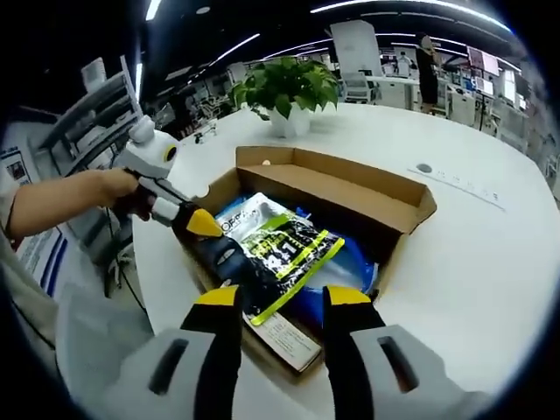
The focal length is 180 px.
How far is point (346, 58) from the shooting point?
12.070 ft

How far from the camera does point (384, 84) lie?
2.027m

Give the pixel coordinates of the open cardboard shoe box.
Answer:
(350, 197)

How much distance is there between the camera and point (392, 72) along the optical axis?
10.718ft

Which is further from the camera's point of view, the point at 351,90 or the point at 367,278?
the point at 351,90

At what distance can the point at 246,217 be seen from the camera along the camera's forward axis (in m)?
0.245

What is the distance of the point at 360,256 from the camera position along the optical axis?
170 millimetres

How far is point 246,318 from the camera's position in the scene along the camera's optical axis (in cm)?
14.0

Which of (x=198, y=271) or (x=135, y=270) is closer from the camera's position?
(x=198, y=271)

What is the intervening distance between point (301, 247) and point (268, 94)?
1.617 ft

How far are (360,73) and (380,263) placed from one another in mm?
3273

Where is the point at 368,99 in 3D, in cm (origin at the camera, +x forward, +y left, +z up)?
(243.6, -147.2, 178.9)

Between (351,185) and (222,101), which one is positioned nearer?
(351,185)

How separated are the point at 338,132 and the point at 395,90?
256.7cm

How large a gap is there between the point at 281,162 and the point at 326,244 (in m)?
0.265

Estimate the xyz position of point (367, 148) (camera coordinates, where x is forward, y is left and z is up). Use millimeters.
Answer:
(444, -235, 158)

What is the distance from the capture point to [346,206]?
0.607 ft

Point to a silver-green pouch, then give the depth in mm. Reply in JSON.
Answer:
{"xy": [276, 254], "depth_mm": 187}

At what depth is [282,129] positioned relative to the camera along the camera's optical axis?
0.619 meters
